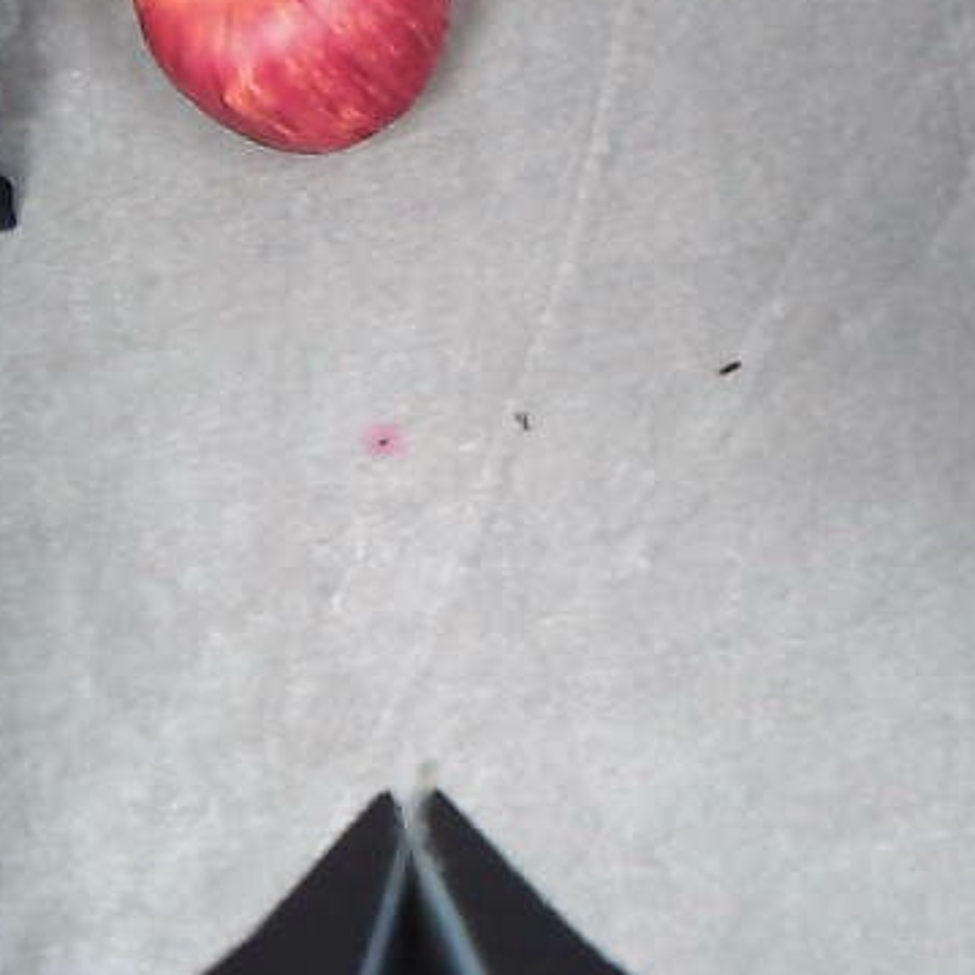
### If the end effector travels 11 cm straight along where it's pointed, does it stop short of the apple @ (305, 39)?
yes

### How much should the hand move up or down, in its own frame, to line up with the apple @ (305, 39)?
8.7 cm up

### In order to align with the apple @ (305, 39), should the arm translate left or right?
left

